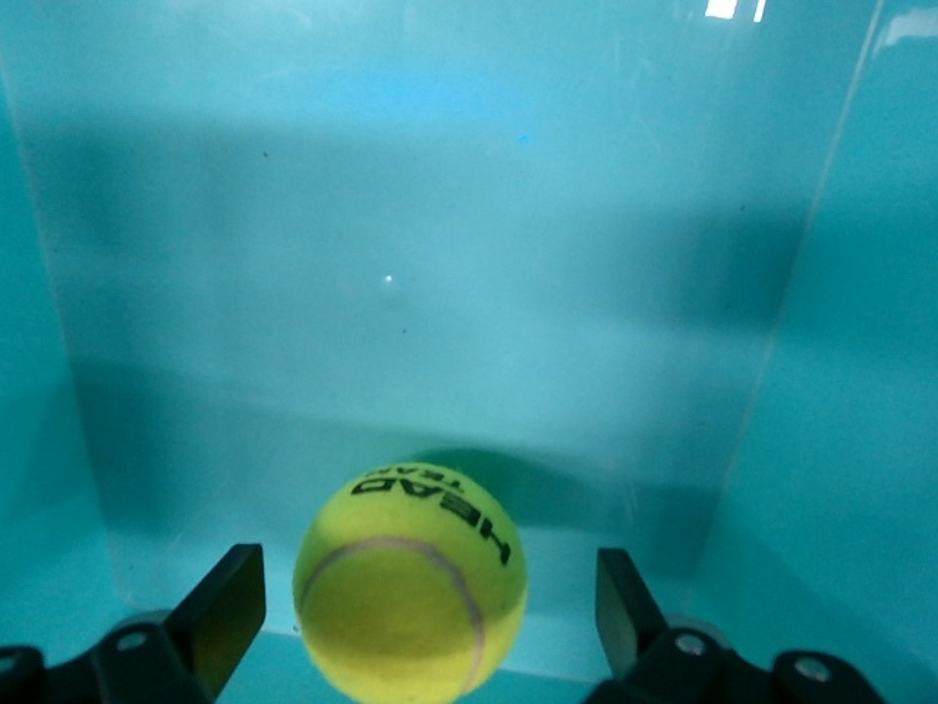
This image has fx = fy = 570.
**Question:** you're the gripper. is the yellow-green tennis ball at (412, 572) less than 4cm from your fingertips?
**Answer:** yes

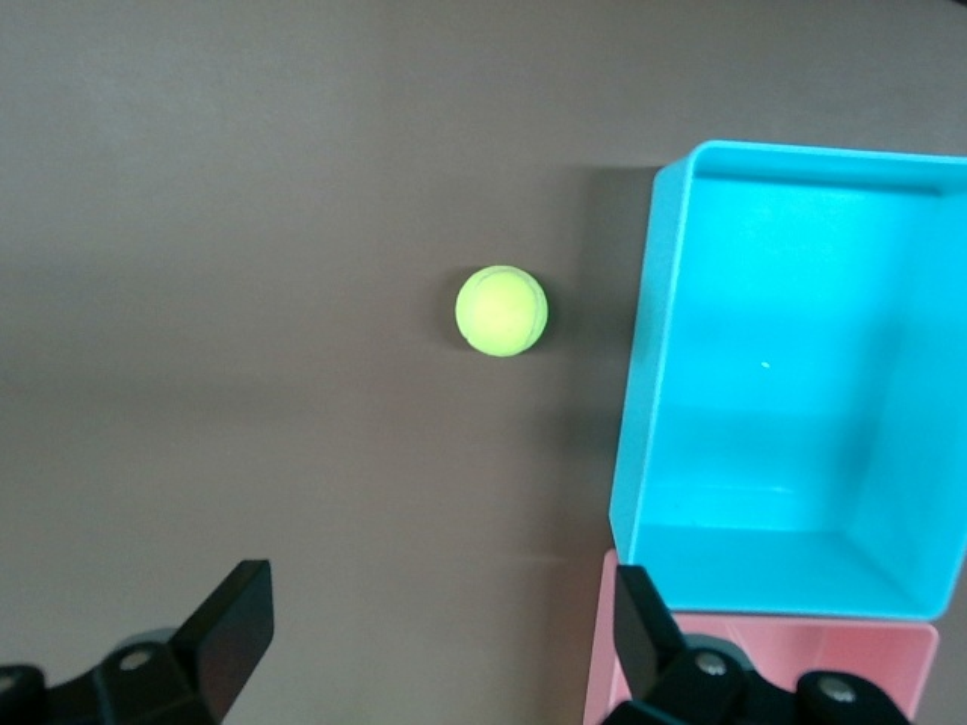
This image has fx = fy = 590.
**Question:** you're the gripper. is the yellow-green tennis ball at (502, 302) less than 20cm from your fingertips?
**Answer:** no

